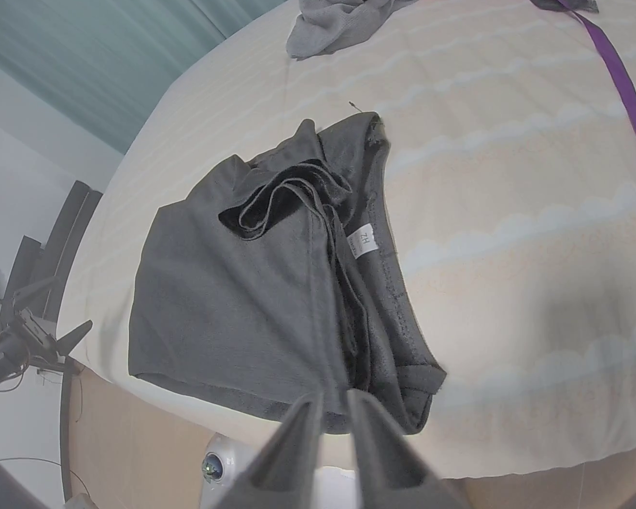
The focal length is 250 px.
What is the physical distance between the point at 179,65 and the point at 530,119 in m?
2.04

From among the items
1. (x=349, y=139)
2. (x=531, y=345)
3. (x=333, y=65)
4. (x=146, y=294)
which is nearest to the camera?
(x=531, y=345)

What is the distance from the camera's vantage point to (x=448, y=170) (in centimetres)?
15.1

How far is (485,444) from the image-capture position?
0.282ft

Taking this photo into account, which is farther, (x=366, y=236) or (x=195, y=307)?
(x=195, y=307)

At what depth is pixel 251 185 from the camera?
20.3cm

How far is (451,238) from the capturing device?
134 mm

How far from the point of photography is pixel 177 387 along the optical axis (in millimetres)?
189

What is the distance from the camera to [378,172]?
177mm

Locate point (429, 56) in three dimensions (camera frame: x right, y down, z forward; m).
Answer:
(0.113, -0.208, 0.207)

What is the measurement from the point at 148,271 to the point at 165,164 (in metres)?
0.31

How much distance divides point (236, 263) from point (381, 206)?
0.11 m

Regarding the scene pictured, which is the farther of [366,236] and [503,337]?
[366,236]

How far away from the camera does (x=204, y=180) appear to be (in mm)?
257

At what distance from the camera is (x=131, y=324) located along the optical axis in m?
0.26

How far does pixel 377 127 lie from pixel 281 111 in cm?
16.1

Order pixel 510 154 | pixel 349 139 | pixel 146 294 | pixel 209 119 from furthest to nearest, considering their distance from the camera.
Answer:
pixel 209 119 → pixel 146 294 → pixel 349 139 → pixel 510 154

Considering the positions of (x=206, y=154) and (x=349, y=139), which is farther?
(x=206, y=154)

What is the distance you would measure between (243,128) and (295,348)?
0.31 metres

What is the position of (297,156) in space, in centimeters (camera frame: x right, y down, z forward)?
(-1.8, -8.5, 21.2)

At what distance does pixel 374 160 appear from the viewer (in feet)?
0.59

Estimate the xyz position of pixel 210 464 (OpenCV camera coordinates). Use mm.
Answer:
(-184, 347, 320)
